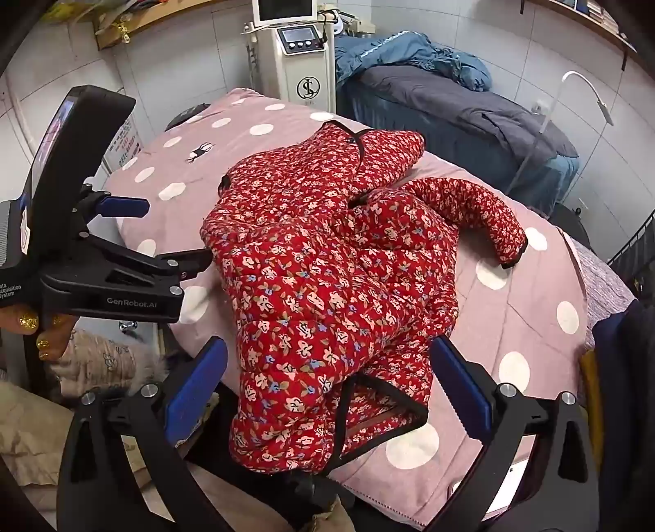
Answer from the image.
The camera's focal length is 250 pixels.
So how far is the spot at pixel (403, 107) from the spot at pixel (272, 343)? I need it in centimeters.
Best guess: 124.1 cm.
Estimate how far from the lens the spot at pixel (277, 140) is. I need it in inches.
It's 23.9 in away.
